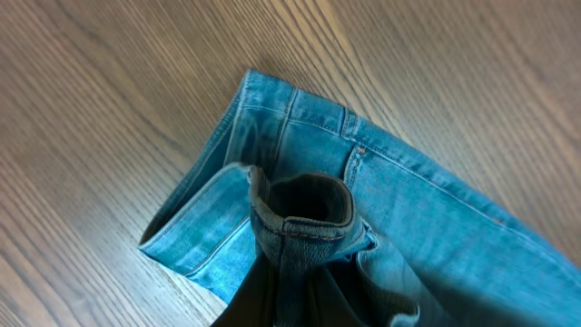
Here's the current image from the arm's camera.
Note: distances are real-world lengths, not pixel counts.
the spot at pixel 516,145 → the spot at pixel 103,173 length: 360 mm
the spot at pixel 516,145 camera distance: 256 mm
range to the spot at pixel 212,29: 236 mm
